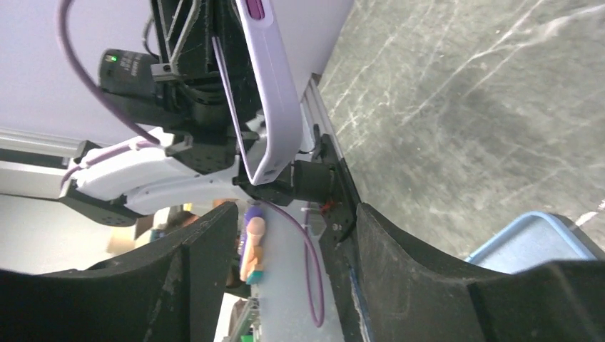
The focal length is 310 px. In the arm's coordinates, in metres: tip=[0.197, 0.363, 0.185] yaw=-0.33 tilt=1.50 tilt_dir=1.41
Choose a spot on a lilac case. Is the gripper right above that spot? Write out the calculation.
Lilac case: at (261, 28)
Where the gripper would land: (532, 245)
Error right in the picture: about 0.067 m (measured parallel to the ground, though from here the point appears left of the landing spot)
Error up in the picture: about 0.030 m
Picture right, in the arm's axes = (cos(yaw), sin(yaw)) = (cos(-0.33), sin(-0.33)) = (0.946, -0.324)
Picture up, in the arm's axes = (-sin(yaw), cos(yaw)) = (0.324, 0.946)
Move = error right * picture right + error up * picture up = 0.067 * (0.946, -0.324) + 0.030 * (0.324, 0.946) = (0.073, 0.007) m
Goal = tip + move = (0.197, 0.363) + (0.073, 0.007) = (0.270, 0.370) m
Length of the move = sqrt(0.073^2 + 0.007^2) = 0.073 m
Lined up (within 0.02 m)? 0.073 >= 0.02, so no
